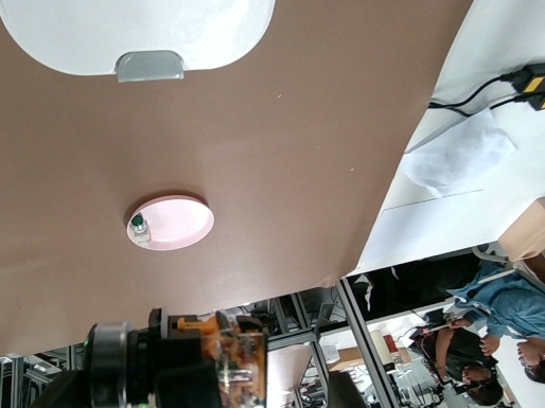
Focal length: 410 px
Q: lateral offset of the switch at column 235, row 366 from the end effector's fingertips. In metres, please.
0.012 metres to the right to line up with the switch at column 235, row 366.
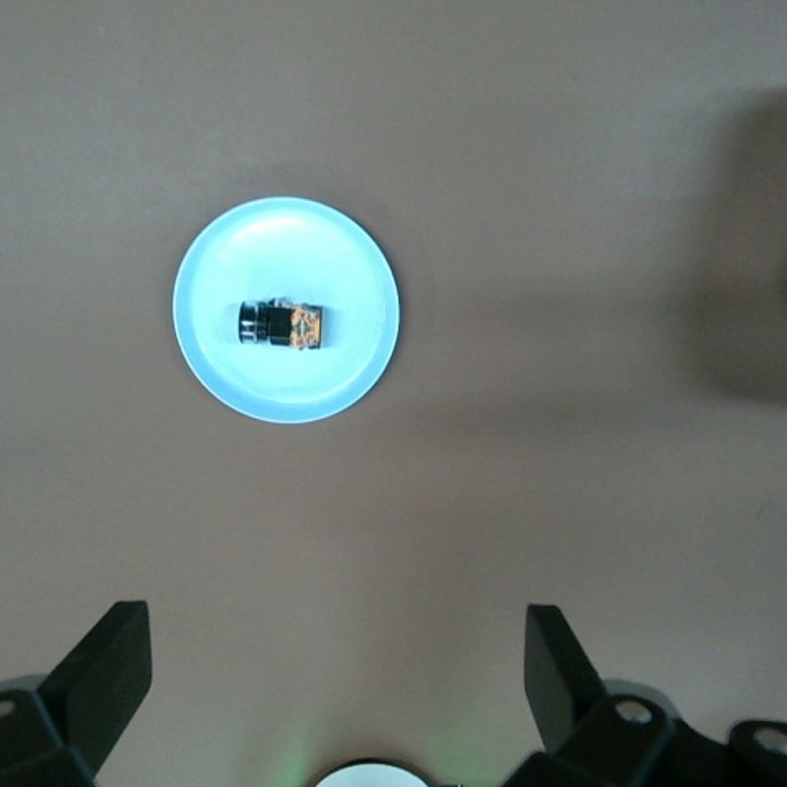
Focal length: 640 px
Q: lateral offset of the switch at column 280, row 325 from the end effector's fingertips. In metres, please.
0.068 metres to the left to line up with the switch at column 280, row 325.
